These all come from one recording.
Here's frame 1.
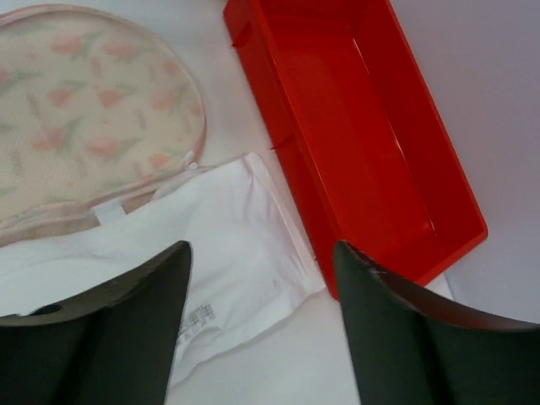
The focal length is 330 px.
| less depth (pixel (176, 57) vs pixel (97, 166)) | pixel (97, 166) |
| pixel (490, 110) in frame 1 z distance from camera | 0.471 metres |
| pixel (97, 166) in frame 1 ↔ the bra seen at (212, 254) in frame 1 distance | 0.136 metres |
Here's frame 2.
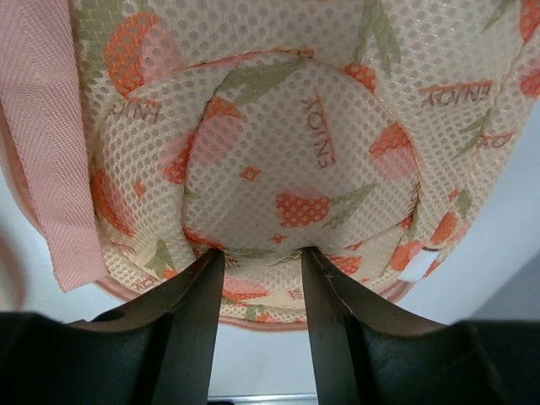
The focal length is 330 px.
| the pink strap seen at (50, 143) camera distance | 0.115 metres |
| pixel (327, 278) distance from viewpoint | 0.100 metres |
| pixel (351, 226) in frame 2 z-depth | 0.138 metres |
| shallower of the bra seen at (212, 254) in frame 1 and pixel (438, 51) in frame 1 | the bra seen at (212, 254) in frame 1 |
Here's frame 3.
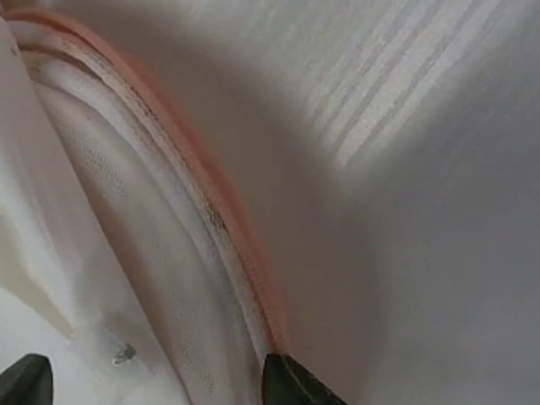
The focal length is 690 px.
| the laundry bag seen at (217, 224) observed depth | 0.151 metres |
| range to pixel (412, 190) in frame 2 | 0.137 metres |
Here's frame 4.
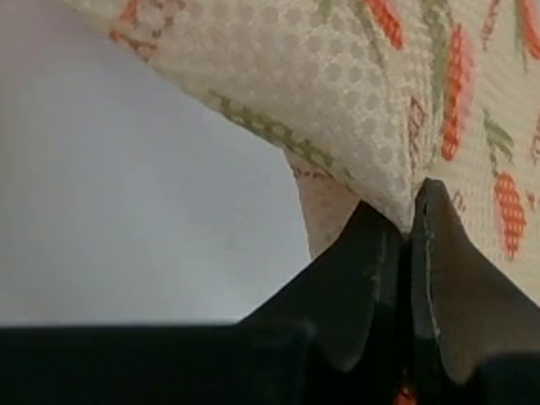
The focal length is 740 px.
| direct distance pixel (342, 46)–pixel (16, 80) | 0.350 metres |
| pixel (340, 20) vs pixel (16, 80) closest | pixel (340, 20) |
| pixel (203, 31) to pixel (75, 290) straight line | 0.334 metres |
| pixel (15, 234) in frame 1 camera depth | 0.250 metres |
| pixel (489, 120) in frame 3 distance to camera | 0.145 metres |
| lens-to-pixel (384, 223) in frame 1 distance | 0.490 metres |
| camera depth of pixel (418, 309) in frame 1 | 0.078 metres |
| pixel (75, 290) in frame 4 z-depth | 0.423 metres |
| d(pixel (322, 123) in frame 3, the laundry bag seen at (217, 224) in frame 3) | 0.033 metres |
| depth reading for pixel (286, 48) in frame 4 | 0.111 metres |
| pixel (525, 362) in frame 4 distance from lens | 0.034 metres |
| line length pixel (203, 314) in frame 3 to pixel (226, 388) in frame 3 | 0.018 metres |
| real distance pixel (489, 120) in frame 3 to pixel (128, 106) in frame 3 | 0.075 metres |
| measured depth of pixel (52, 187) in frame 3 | 0.156 metres |
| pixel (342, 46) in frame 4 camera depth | 0.112 metres |
